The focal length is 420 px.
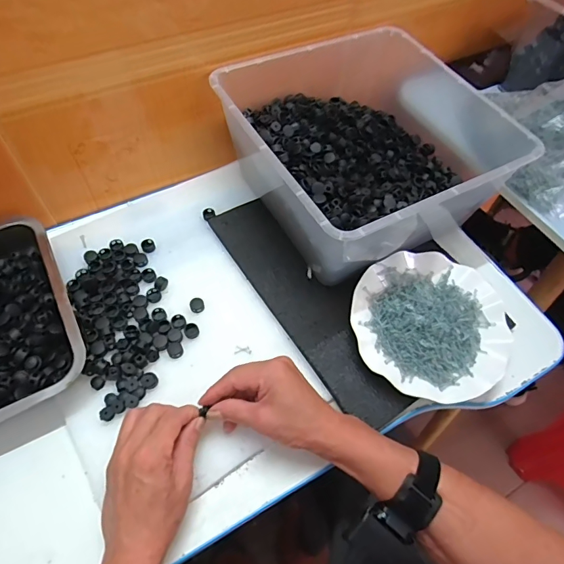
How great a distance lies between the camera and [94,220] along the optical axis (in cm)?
58.7

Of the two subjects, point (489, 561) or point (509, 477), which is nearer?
point (489, 561)

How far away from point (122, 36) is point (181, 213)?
0.719ft

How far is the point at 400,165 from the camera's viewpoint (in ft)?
2.022

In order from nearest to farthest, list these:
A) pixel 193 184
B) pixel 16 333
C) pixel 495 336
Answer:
pixel 16 333 → pixel 495 336 → pixel 193 184

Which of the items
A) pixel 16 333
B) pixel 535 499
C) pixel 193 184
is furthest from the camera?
pixel 535 499

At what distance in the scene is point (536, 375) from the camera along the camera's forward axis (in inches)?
19.91

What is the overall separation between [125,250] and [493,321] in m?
0.467

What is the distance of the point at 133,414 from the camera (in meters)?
0.410

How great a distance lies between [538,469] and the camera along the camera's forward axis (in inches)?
38.48

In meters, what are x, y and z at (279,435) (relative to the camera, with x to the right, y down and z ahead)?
(-0.002, 0.144, 0.395)

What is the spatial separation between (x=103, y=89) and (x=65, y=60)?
0.047 metres

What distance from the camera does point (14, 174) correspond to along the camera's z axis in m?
0.505

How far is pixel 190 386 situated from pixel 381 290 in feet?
0.820

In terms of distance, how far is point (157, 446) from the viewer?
1.216ft

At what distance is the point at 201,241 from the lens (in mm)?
571

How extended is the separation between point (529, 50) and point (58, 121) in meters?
0.701

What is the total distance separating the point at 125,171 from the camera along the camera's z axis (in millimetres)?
569

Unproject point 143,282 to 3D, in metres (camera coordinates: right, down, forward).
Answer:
(-0.173, 0.000, 0.528)

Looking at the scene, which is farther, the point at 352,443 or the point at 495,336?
the point at 495,336

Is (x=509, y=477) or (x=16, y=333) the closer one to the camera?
(x=16, y=333)

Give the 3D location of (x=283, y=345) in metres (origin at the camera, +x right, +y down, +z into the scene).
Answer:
(0.002, 0.075, 0.494)

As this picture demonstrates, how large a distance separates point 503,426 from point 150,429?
1.045m
